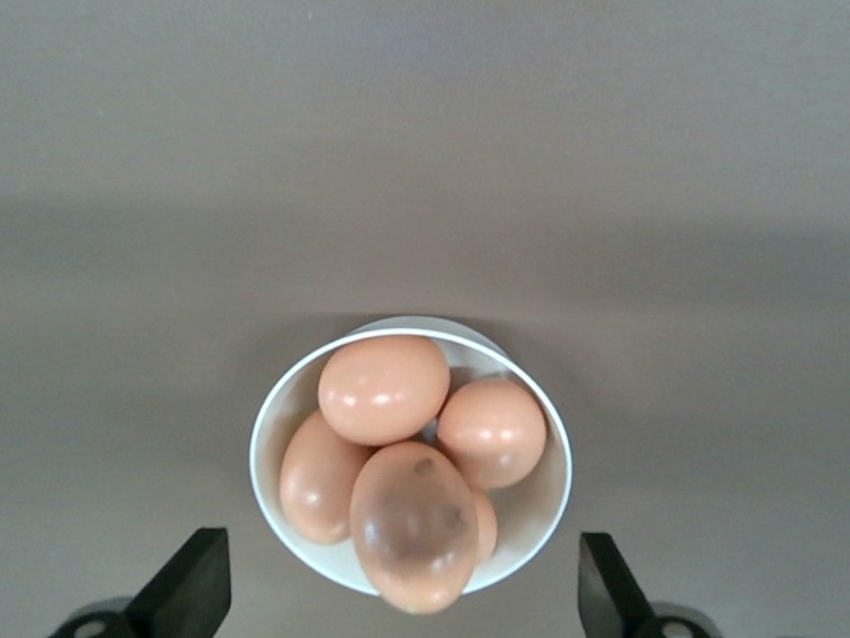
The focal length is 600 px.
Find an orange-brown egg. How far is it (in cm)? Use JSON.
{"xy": [381, 386], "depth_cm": 20.5}
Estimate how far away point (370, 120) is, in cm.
21.8
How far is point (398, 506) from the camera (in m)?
0.191
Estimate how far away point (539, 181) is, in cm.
22.4
